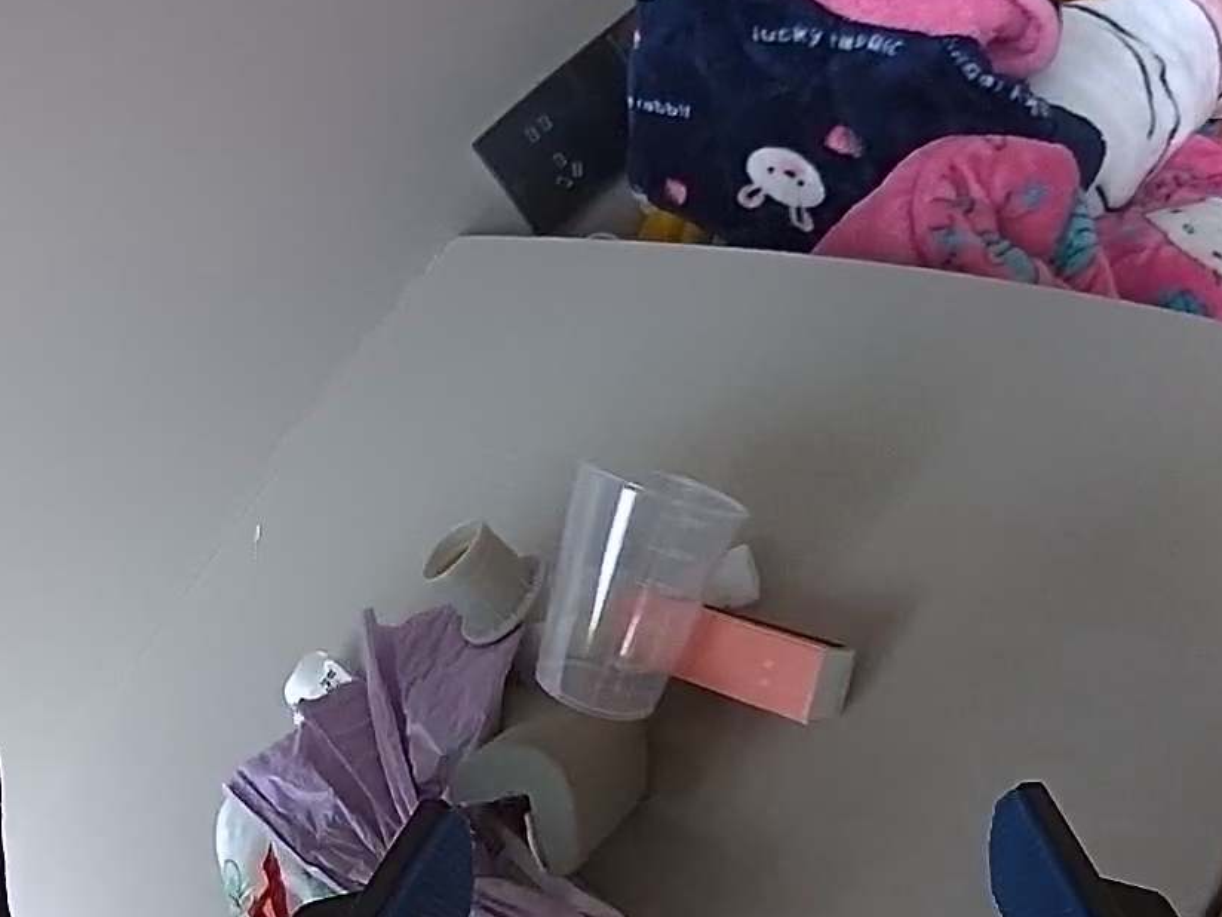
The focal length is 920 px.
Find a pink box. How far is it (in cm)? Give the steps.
Pixel: (770, 671)
Opposite edges: (686, 643), (847, 694)
Apparent size = √((847 - 686)² + (694 - 643)²) = 169 px
Real size ≈ 4.3 cm
Distance from the camera = focal length · real size / apparent size = 920 · 4.3 / 169 = 23.4 cm
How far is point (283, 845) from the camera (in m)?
0.235
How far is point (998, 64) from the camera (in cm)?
41.3
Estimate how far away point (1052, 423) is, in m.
0.254
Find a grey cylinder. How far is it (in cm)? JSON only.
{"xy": [570, 775], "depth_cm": 19.6}
